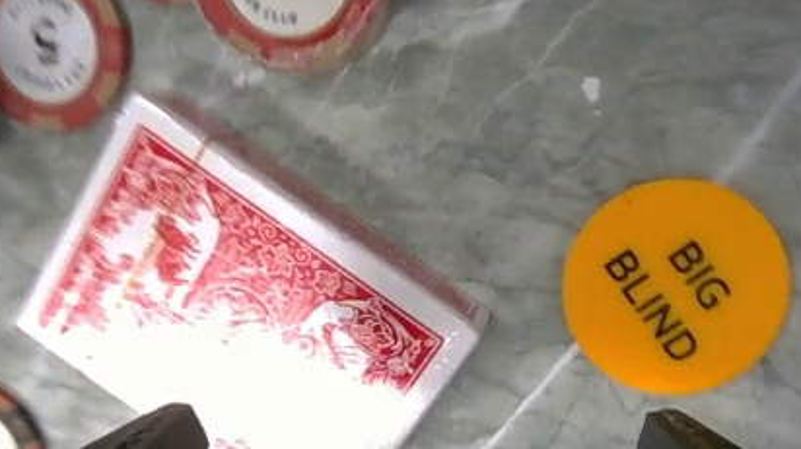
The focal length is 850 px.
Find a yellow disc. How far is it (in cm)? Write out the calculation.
Location: (675, 267)
Edges: (562, 286), (790, 286)
Apparent size = 790 - 562 = 228 px
Actual size ≈ 4.9 cm
Distance from the camera = focal length · actual size / apparent size = 850 · 4.9 / 228 = 18.3 cm
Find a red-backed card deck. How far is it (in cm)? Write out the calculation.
Location: (228, 300)
Edges: (77, 202), (407, 433)
Apparent size = √((407 - 77)² + (433 - 202)²) = 403 px
Actual size ≈ 8.9 cm
Distance from the camera = focal length · actual size / apparent size = 850 · 8.9 / 403 = 18.8 cm
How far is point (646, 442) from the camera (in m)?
0.145
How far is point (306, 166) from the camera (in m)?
0.195
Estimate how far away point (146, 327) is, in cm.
19.2
